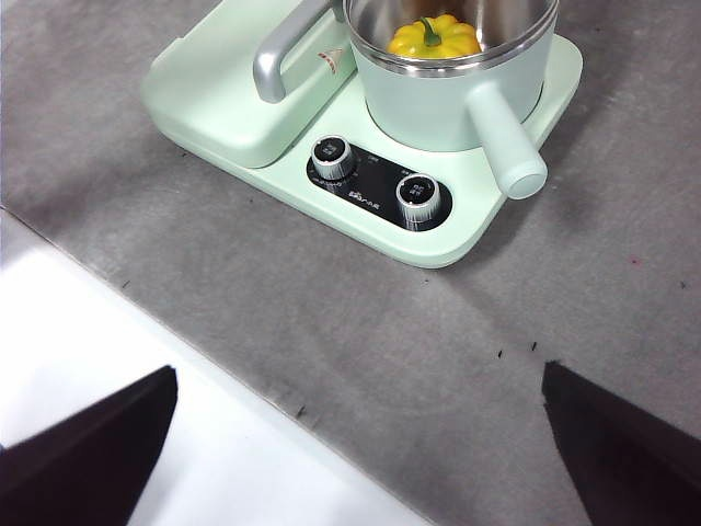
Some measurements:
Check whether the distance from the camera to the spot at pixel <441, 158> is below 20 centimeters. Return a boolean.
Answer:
false
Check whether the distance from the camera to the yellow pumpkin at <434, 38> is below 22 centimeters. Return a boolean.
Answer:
false
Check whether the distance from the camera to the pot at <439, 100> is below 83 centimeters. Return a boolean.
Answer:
true
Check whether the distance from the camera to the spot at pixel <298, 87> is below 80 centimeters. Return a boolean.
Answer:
true
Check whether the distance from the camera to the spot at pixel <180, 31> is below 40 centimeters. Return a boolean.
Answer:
false
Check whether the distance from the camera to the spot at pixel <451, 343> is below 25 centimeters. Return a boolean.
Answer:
false
